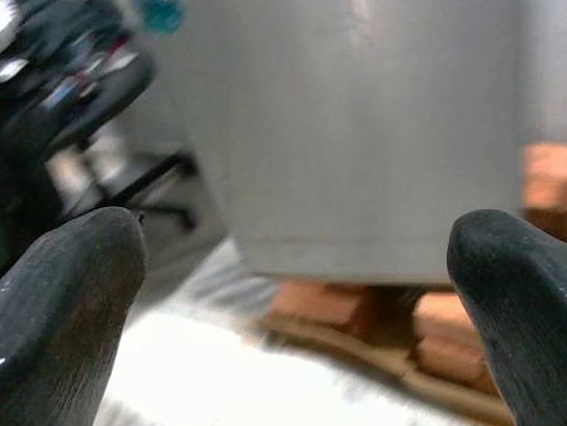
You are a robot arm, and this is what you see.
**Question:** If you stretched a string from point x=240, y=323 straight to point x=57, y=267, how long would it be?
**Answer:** 104.9 cm

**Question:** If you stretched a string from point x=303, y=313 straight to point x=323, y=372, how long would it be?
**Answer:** 11.8 cm

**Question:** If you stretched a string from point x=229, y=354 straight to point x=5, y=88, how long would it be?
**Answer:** 72.7 cm

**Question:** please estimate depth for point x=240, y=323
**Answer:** 108.9 cm

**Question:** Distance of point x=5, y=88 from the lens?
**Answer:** 98.5 cm

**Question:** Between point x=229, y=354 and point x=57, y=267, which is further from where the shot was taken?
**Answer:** point x=229, y=354

